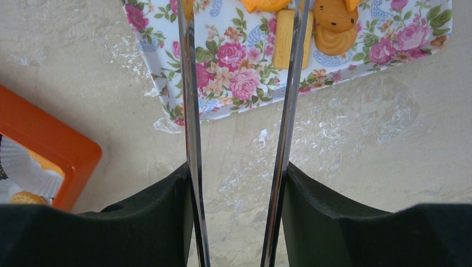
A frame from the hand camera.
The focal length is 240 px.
[request] To narrow the gap between the yellow cookie located at <284, 31> and the round cookie located at <23, 197> by nudging only the round cookie located at <23, 197>, which side of the round cookie located at <23, 197> do you touch, right or left, in the camera's view?
[reply] Left
[request] After img = np.fliplr(img), which side of the yellow cookie located at <284, 31> is the round cookie located at <23, 197> on, right or left?
[reply] Right
[request] Where, right or left, would the floral tray located at <403, 26> be in a left-right mirrored copy of the picture?
[reply] Left
[request] Which half of the picture (left or right) would you mask so that the part of the floral tray located at <403, 26> disappears?
[reply] Right
[request] Does the orange cookie located at <333, 43> fall inside the left half of the frame?
[reply] No
